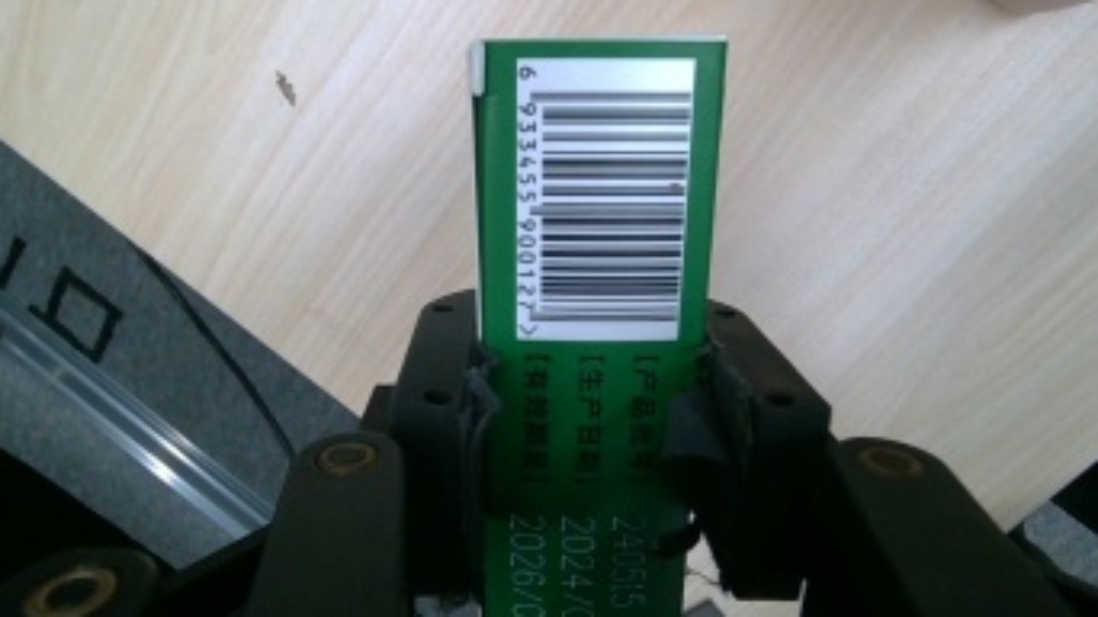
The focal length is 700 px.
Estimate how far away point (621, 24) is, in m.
0.28
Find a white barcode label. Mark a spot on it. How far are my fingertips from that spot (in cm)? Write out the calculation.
Where the fingertips would meet: at (579, 355), depth ~ 11.2 cm
White barcode label: at (605, 107), depth ~ 8.3 cm
Forward = object depth - fingertip depth = 8.3 - 11.2 = -2.9 cm
Right of the fingertips ~ 0.0 cm
Down from the fingertips ~ -3.1 cm
Total distance = sqrt(forward**2 + right**2 + down**2) = sqrt((-2.9)**2 + 0.0**2 + (-3.1)**2) = 4.2 cm
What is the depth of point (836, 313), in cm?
30.0
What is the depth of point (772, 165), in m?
0.29
